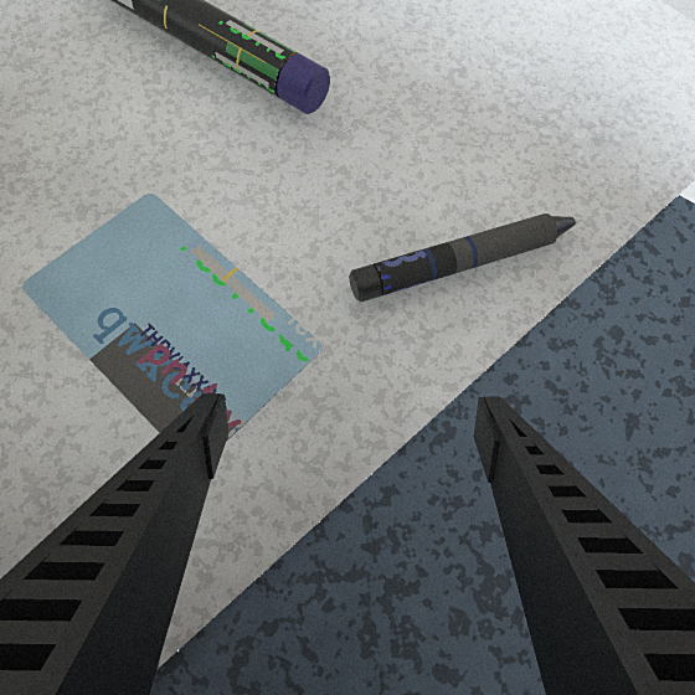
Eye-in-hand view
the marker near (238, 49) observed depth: 20.8 centimeters
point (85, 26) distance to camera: 23.0 centimeters
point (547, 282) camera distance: 19.3 centimeters
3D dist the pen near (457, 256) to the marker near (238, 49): 11.4 centimeters
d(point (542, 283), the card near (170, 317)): 12.5 centimeters
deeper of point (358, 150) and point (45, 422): point (358, 150)
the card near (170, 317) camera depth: 18.0 centimeters
